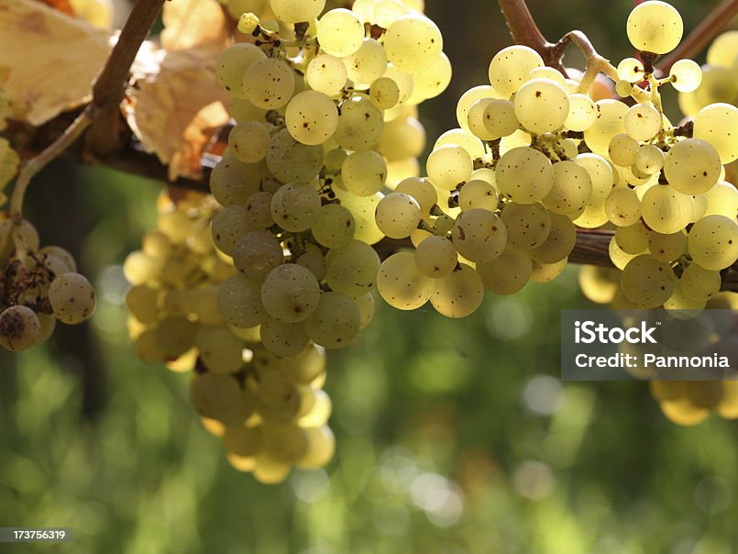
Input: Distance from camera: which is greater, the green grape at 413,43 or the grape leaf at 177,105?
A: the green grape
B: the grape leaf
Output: B
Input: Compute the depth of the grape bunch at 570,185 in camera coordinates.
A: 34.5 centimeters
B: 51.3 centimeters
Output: A
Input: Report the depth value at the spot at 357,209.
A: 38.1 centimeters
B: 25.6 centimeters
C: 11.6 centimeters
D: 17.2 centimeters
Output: A
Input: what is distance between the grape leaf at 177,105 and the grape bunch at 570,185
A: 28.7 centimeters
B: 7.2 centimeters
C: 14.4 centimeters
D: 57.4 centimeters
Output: C
